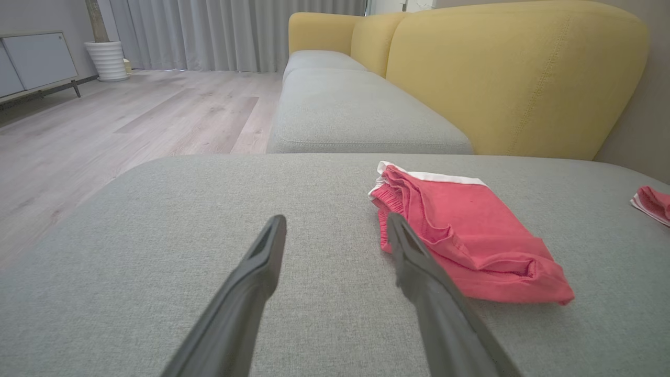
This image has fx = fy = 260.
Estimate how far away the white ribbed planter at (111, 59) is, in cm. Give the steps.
Physical span ≈ 27.2 cm
Edges: (94, 63), (123, 57)
Span in pixels = √((123 - 94)² + (63 - 57)²) = 30 px
Depth = focal length × physical span / span in pixels = 260 × 27.2 / 30 = 235.7 cm
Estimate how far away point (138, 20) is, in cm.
291.9
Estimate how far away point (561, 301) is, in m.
0.202
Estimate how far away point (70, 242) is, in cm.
26.3
